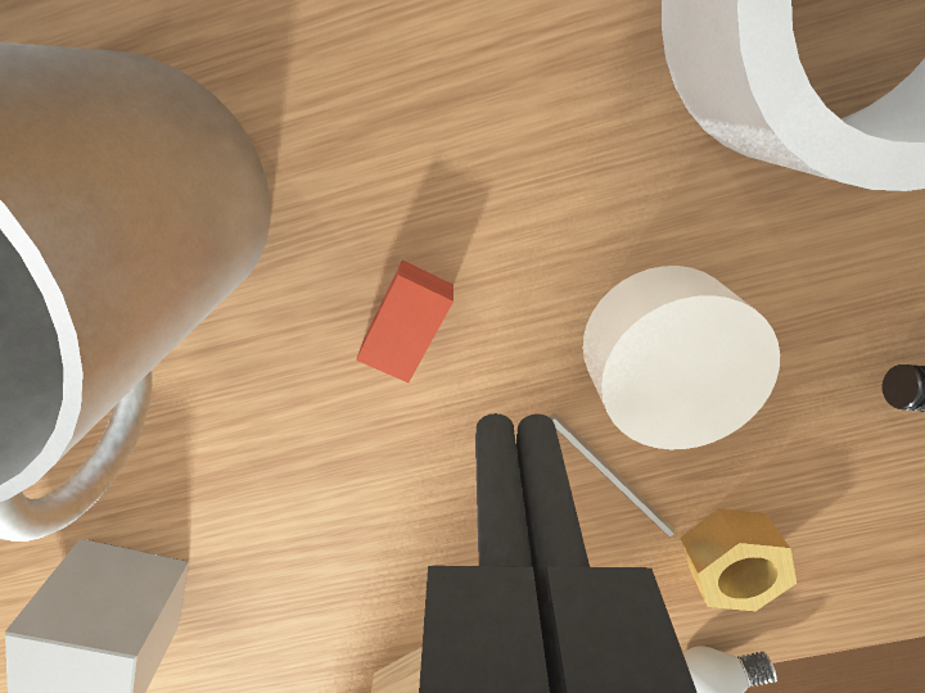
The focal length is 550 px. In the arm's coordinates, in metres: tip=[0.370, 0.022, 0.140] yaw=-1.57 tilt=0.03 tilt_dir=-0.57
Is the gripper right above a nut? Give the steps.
Nut: pixel (735, 543)
Spot straight below the gripper: (502, 365)
Gap right in the picture ≈ 0.098 m
Gap up in the picture ≈ -0.072 m
Picture right, in the arm's axes = (cos(yaw), sin(yaw)) = (cos(-1.57), sin(-1.57)) = (0.001, -1.000)
Picture up, in the arm's axes = (-sin(yaw), cos(yaw)) = (1.000, 0.001)
Move = gap right × picture right + gap up × picture up = 0.098 × (0.001, -1.000) + (-0.072) × (1.000, 0.001) = (-0.072, -0.098) m
Target = tip + move = (0.370, 0.022) + (-0.072, -0.098) = (0.298, -0.076) m
Distance to move = √((-0.072)² + (-0.098)²) = 0.122 m
Lined up (within 0.02 m)? 0.122 ≥ 0.02, so no
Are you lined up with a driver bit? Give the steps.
Driver bit: pixel (612, 475)
Spot straight below the gripper: (502, 365)
Gap right in the picture ≈ 0.048 m
Gap up in the picture ≈ -0.050 m
Picture right, in the arm's axes = (cos(yaw), sin(yaw)) = (cos(-1.57), sin(-1.57)) = (0.001, -1.000)
Picture up, in the arm's axes = (-sin(yaw), cos(yaw)) = (1.000, 0.001)
Move = gap right × picture right + gap up × picture up = 0.048 × (0.001, -1.000) + (-0.050) × (1.000, 0.001) = (-0.050, -0.048) m
Target = tip + move = (0.370, 0.022) + (-0.050, -0.048) = (0.320, -0.026) m
Distance to move = √((-0.050)² + (-0.048)²) = 0.069 m
Lined up (within 0.02 m)? 0.069 ≥ 0.02, so no
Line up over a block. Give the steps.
Block: pixel (406, 321)
Spot straight below the gripper: (502, 365)
Gap right in the picture ≈ -0.034 m
Gap up in the picture ≈ 0.025 m
Picture right, in the arm's axes = (cos(yaw), sin(yaw)) = (cos(-1.57), sin(-1.57)) = (0.001, -1.000)
Picture up, in the arm's axes = (-sin(yaw), cos(yaw)) = (1.000, 0.001)
Move = gap right × picture right + gap up × picture up = -0.034 × (0.001, -1.000) + 0.025 × (1.000, 0.001) = (0.025, 0.034) m
Target = tip + move = (0.370, 0.022) + (0.025, 0.034) = (0.395, 0.056) m
Distance to move = √(0.025² + 0.034²) = 0.042 m
Lined up before moving (within 0.02 m)? 0.042 ≥ 0.02, so no
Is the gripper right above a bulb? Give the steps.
Bulb: pixel (727, 670)
Spot straight below the gripper: (502, 365)
Gap right in the picture ≈ 0.114 m
Gap up in the picture ≈ -0.157 m
Picture right, in the arm's axes = (cos(yaw), sin(yaw)) = (cos(-1.57), sin(-1.57)) = (0.001, -1.000)
Picture up, in the arm's axes = (-sin(yaw), cos(yaw)) = (1.000, 0.001)
Move = gap right × picture right + gap up × picture up = 0.114 × (0.001, -1.000) + (-0.157) × (1.000, 0.001) = (-0.157, -0.114) m
Target = tip + move = (0.370, 0.022) + (-0.157, -0.114) = (0.213, -0.092) m
Distance to move = √((-0.157)² + (-0.114)²) = 0.194 m
Lined up (within 0.02 m)? 0.194 ≥ 0.02, so no
